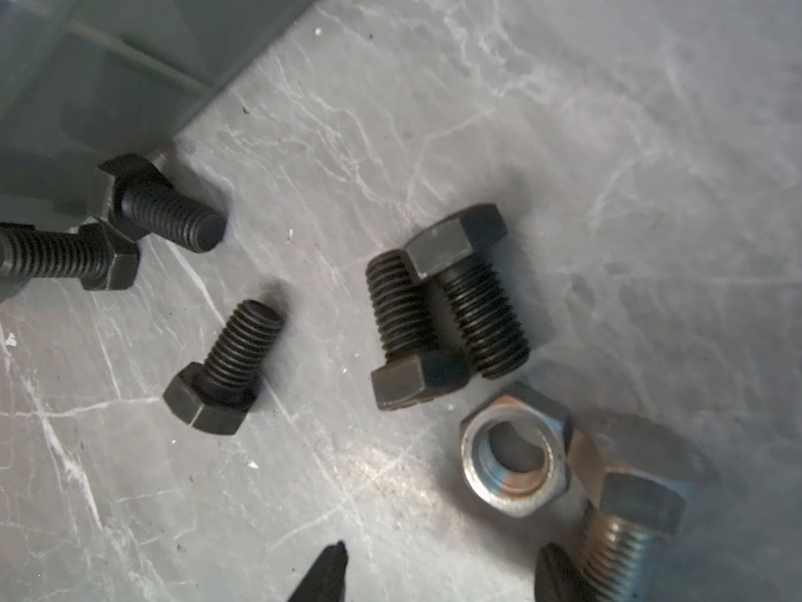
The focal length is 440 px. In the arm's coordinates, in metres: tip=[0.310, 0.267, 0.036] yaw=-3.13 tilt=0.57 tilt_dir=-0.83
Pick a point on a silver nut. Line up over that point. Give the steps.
Silver nut: at (513, 460)
Going straight down, the gripper lands at: (470, 519)
Gap right in the image ~ 0.012 m
Gap up in the image ~ 0.017 m
Image right, in the arm's axes = (cos(yaw), sin(yaw)) = (cos(-3.13), sin(-3.13)) = (-1.000, -0.012)
Image up, in the arm's axes = (-sin(yaw), cos(yaw)) = (0.012, -1.000)
Move = gap right * image right + gap up * image up = 0.012 * (-1.000, -0.012) + 0.017 * (0.012, -1.000) = (-0.012, -0.017) m
New position = tip + move = (0.310, 0.267) + (-0.012, -0.017) = (0.298, 0.250) m
Length of the move = sqrt((-0.012)**2 + (-0.017)**2) = 0.021 m
Lined up already (within 0.02 m)? 0.021 >= 0.02, so no
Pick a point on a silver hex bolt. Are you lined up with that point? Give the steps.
Silver hex bolt: at (630, 500)
Going straight down, the gripper lands at: (470, 519)
Gap right in the image ~ 0.038 m
Gap up in the image ~ 0.022 m
Image right, in the arm's axes = (cos(yaw), sin(yaw)) = (cos(-3.13), sin(-3.13)) = (-1.000, -0.012)
Image up, in the arm's axes = (-sin(yaw), cos(yaw)) = (0.012, -1.000)
Move = gap right * image right + gap up * image up = 0.038 * (-1.000, -0.012) + 0.022 * (0.012, -1.000) = (-0.038, -0.022) m
New position = tip + move = (0.310, 0.267) + (-0.038, -0.022) = (0.272, 0.245) m
Length of the move = sqrt((-0.038)**2 + (-0.022)**2) = 0.044 m
Lined up (within 0.02 m)? 0.044 >= 0.02, so no
